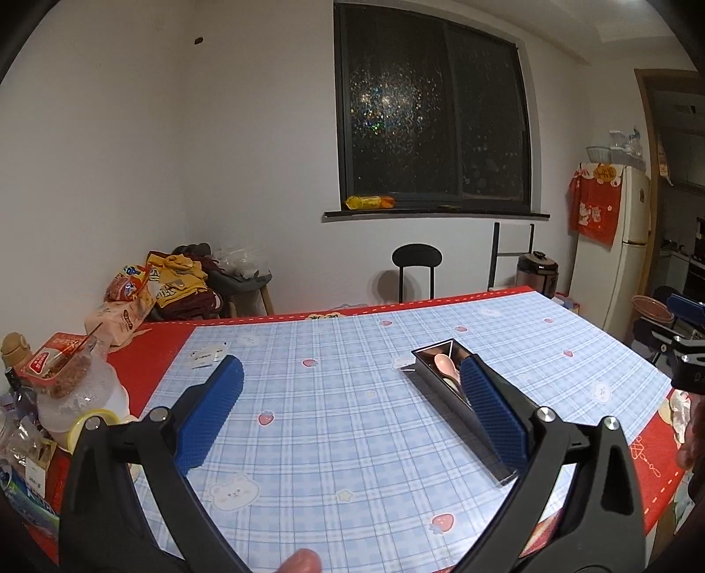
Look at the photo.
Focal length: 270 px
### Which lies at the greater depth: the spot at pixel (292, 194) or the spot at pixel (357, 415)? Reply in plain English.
Of the pair the spot at pixel (292, 194) and the spot at pixel (357, 415), the one farther out is the spot at pixel (292, 194).

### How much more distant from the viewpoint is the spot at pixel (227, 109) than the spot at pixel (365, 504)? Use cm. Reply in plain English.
The spot at pixel (227, 109) sits deeper in the scene than the spot at pixel (365, 504), by 84.9 cm.

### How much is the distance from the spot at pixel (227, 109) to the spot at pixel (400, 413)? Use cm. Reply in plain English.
As the crow flies, the spot at pixel (227, 109) to the spot at pixel (400, 413) is 148.0 cm.

